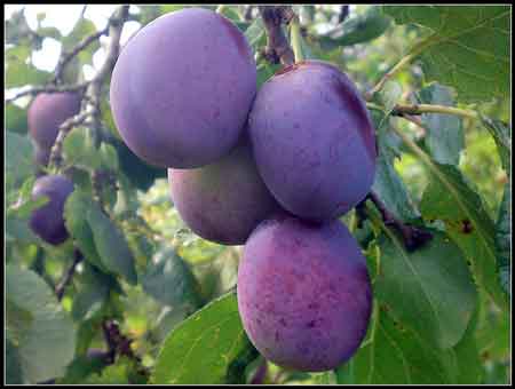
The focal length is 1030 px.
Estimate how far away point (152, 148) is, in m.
0.31
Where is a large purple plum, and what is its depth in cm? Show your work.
Position in the image: (314, 141)
Edges: (296, 64), (330, 219)
Span in the image = √((330 - 296)² + (219 - 64)²) = 159 px
Physical span ≈ 4.8 cm
Depth = focal length · physical span / span in the image = 1030 · 4.8 / 159 = 31.1 cm
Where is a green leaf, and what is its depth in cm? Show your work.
Position in the image: (465, 224)
Edges: (433, 164), (506, 307)
Span in the image = √((506 - 433)² + (307 - 164)²) = 161 px
Physical span ≈ 6.1 cm
Depth = focal length · physical span / span in the image = 1030 · 6.1 / 161 = 39.0 cm
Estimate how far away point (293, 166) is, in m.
0.31
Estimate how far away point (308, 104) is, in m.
0.31
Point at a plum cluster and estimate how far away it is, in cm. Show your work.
Position in the image: (258, 176)
Edges: (168, 15), (354, 351)
Span in the image = √((354 - 168)² + (351 - 15)²) = 384 px
Physical span ≈ 11.8 cm
Depth = focal length · physical span / span in the image = 1030 · 11.8 / 384 = 31.7 cm
